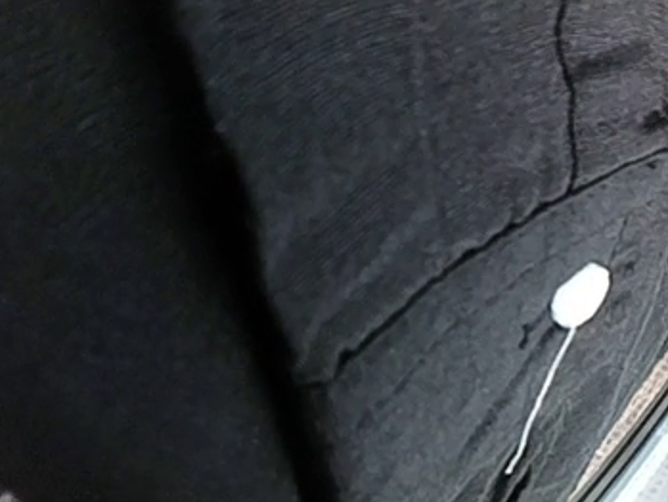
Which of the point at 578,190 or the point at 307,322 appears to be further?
the point at 578,190

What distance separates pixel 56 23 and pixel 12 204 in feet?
0.049

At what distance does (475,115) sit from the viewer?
8.2cm

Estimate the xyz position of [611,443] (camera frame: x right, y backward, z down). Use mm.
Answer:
(110, -237, 76)

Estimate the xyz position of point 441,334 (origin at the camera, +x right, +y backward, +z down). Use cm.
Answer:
(1.5, -9.2, 1.2)

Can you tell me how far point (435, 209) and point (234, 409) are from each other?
0.035 meters

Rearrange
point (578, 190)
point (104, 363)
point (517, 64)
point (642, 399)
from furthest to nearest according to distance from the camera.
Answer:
point (642, 399) → point (578, 190) → point (517, 64) → point (104, 363)

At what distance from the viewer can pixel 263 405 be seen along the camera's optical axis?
0.251 feet

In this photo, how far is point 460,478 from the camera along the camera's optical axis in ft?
0.365

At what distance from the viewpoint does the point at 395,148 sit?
0.246 ft

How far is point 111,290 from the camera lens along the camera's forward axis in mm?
58

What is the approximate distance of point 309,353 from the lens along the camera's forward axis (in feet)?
0.248

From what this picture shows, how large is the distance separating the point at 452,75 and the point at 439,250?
0.074ft

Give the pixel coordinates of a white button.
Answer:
(580,292)

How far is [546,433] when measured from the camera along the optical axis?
13.3cm

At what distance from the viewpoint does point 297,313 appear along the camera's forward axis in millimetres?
72

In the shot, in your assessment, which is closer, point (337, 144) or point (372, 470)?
point (337, 144)
